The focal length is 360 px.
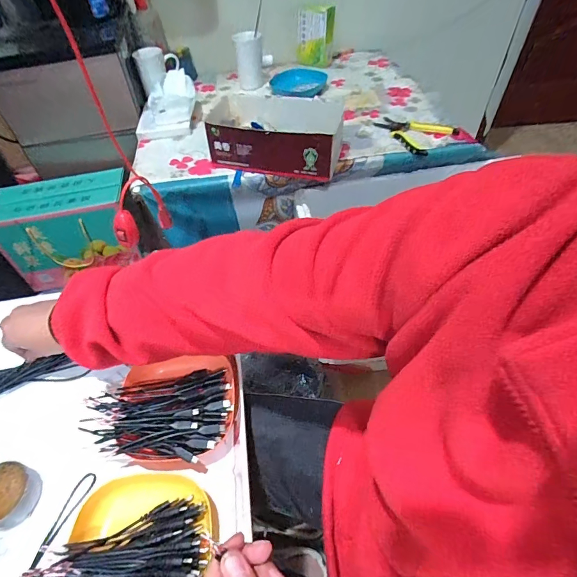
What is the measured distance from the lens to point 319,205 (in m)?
0.86

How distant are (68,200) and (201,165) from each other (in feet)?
1.13

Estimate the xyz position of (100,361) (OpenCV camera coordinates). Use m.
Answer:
(-0.221, 0.086, 0.400)

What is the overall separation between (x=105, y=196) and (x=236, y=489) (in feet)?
2.42

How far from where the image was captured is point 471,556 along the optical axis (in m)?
0.22

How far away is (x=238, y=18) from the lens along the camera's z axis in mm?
1124

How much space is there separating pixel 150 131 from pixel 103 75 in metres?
0.14

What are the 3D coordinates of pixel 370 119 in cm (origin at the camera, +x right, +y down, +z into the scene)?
(18.1, -38.5, 86.6)

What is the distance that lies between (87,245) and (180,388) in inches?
24.75

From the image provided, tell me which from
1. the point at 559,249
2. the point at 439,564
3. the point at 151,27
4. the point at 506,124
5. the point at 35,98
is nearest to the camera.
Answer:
the point at 559,249

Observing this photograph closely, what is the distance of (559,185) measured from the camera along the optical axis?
0.20m

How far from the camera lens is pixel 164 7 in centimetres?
91.3

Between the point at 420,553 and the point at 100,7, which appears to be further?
the point at 100,7

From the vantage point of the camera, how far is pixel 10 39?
0.75 metres

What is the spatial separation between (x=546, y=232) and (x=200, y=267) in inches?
10.40

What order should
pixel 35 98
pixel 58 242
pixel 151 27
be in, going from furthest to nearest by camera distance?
pixel 151 27 > pixel 58 242 > pixel 35 98

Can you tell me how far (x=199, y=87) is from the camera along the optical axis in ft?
3.39

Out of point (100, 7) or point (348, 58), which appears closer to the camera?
point (100, 7)

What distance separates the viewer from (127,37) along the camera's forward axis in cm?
93.4

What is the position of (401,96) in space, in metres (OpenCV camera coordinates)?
(0.270, -0.470, 0.938)

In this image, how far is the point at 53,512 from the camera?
1.193ft

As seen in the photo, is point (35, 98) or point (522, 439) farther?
point (35, 98)

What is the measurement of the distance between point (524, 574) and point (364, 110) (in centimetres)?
91.1
